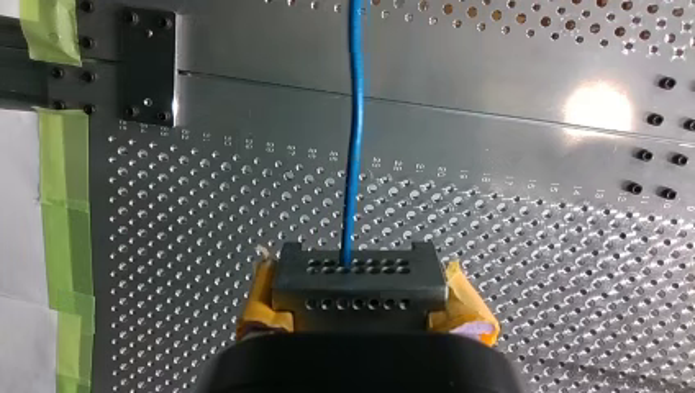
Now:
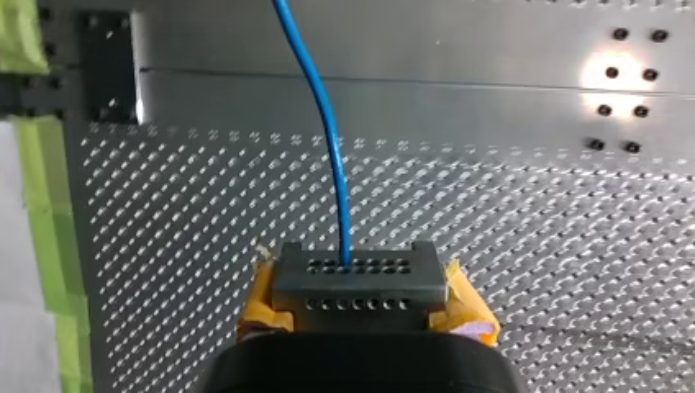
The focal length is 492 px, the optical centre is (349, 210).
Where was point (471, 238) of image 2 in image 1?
[499, 268]
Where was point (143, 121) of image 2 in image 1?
[177, 124]
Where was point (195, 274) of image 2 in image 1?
[215, 282]
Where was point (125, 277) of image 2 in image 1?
[139, 280]
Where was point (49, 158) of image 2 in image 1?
[72, 152]
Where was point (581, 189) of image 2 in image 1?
[612, 229]
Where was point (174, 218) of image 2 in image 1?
[199, 224]
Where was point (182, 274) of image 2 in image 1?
[200, 281]
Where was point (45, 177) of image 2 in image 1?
[65, 171]
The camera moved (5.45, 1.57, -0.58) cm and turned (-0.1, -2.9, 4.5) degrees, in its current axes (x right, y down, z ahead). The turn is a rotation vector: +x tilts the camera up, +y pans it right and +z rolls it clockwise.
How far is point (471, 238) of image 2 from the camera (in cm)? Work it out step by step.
In image 1: (499, 268)
Lens distortion: small
Without the rotation = (499, 268) rotated by (0.1, 2.9, -4.5) degrees = (531, 255)
Disparity in x = 531 − 471 = 60 px
Pixels from centre = 531 − 349 = 182 px
Depth = (focal length × move right − pixels from centre × move ahead) ÷ disparity = (492 × 5.45 − 182 × (-0.58)) ÷ 60 = (2681.4 − (-105.56)) ÷ 60 = 2786.96 ÷ 60 = 46.4 cm
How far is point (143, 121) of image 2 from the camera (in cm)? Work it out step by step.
In image 1: (177, 124)
Lens distortion: small
Without the rotation = (177, 124) rotated by (0.1, 2.9, -4.5) degrees = (198, 137)
Disparity in x = 198 − 143 = 55 px
Pixels from centre = 198 − 349 = -151 px
Depth = (focal length × move right − pixels from centre × move ahead) ÷ disparity = (492 × 5.45 − (-151) × (-0.58)) ÷ 55 = (2681.4 − 87.58) ÷ 55 = 2593.82 ÷ 55 = 47.2 cm
